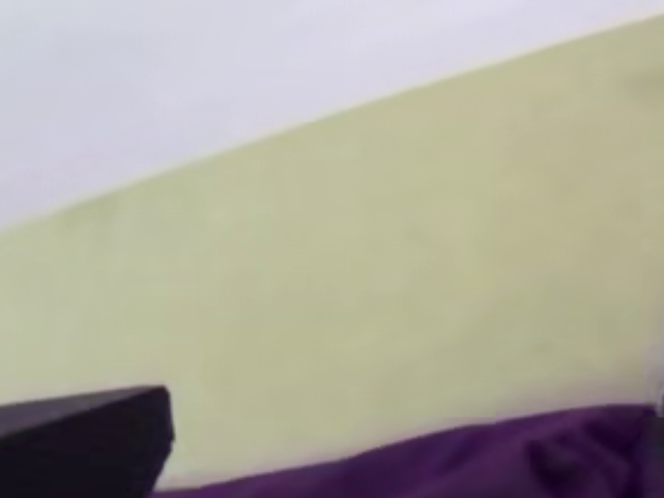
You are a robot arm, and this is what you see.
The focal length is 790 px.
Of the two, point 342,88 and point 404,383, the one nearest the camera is point 404,383.
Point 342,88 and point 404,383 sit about 28.7 cm from each other.
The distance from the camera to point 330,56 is 51.2 cm.
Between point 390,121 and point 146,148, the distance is 28.0 cm.
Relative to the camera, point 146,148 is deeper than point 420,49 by 8.5 cm.
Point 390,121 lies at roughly 36.8 cm from the camera.
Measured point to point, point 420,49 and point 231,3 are 12.7 cm apart.
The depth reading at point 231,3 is 47.8 cm.
